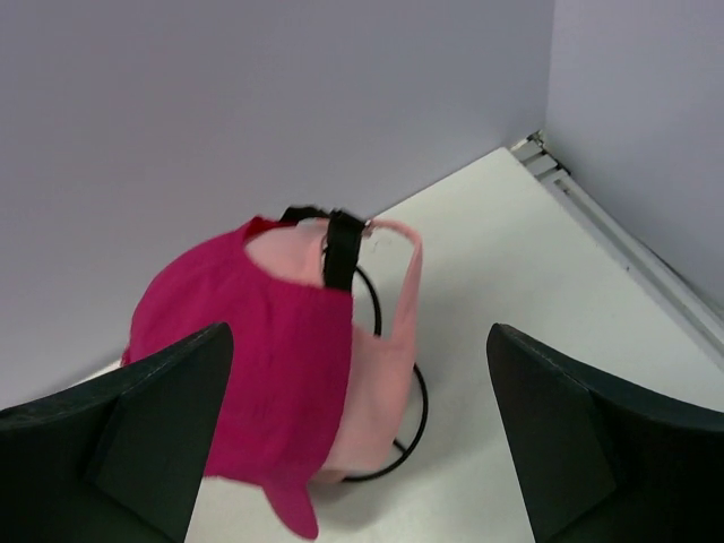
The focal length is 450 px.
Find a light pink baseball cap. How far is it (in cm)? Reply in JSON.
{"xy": [315, 401], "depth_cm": 23.8}
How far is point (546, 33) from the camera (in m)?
0.455
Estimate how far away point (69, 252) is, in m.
0.428
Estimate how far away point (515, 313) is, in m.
0.451
